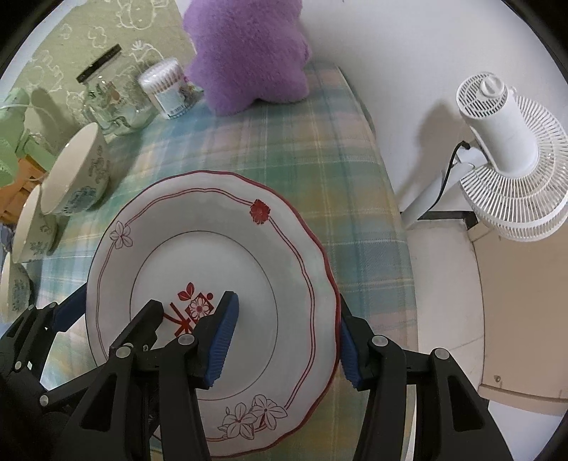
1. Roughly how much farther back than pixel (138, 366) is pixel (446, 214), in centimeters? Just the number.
77.3
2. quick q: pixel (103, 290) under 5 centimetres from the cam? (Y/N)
N
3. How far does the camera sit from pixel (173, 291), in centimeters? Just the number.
13.2
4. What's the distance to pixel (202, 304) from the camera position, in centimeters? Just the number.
12.7
